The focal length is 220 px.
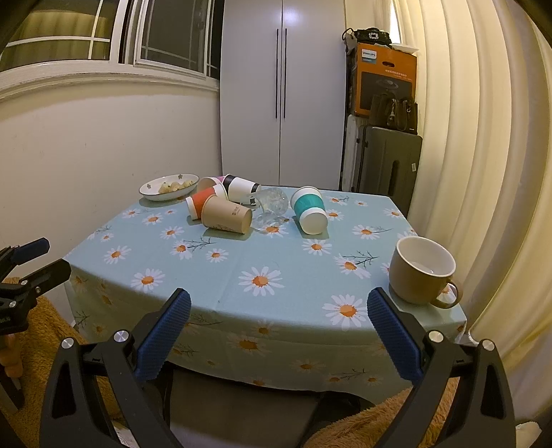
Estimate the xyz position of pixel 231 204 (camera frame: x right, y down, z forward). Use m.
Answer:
(-0.087, -0.038, 0.431)

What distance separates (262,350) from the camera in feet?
0.944

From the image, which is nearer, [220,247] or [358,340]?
[358,340]

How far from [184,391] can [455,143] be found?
4.898ft

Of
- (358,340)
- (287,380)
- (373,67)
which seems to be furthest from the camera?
(373,67)

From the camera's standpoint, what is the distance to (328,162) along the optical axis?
171.2cm

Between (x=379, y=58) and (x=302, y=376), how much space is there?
1.646 meters

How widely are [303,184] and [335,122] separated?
1.949ft

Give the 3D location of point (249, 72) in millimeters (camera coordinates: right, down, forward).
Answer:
(-210, -1219, 1449)

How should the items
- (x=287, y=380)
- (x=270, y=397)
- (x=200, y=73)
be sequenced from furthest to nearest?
(x=200, y=73)
(x=270, y=397)
(x=287, y=380)

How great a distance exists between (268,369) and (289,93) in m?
1.738

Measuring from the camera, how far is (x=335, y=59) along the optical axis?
130.3 centimetres

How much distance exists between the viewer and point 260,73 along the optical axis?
1447mm

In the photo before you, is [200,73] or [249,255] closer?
[249,255]

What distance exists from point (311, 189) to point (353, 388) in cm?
42.1

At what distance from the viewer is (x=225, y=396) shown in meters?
0.467

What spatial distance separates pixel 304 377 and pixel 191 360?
0.226 meters

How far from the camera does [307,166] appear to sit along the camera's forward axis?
175.9 centimetres

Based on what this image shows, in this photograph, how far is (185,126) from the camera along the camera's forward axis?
4.124 ft

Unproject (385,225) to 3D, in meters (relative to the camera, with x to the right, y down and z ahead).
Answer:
(0.263, 0.002, 0.481)

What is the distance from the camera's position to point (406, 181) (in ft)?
3.842

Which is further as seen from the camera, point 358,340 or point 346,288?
point 346,288

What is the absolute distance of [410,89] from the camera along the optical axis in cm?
106.4
